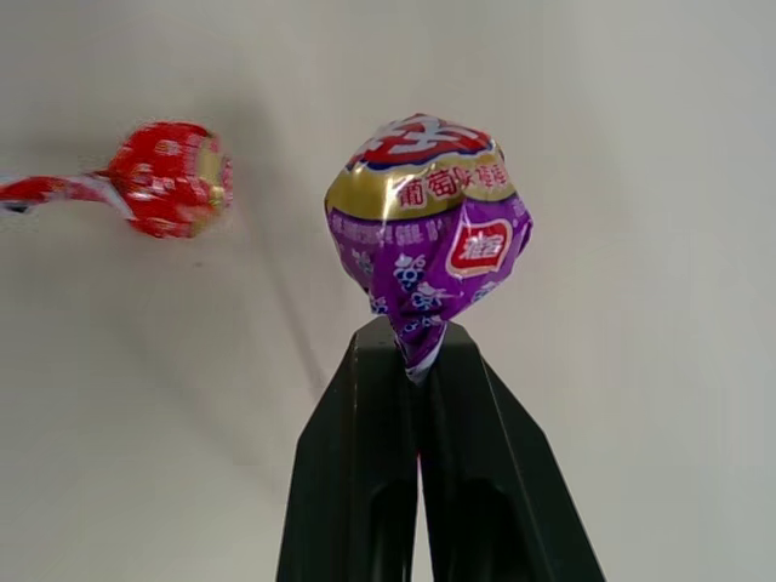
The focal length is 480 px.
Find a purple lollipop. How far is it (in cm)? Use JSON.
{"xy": [428, 232], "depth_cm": 6.7}
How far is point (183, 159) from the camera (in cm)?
11.6
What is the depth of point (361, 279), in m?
0.07
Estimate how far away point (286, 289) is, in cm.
13.1
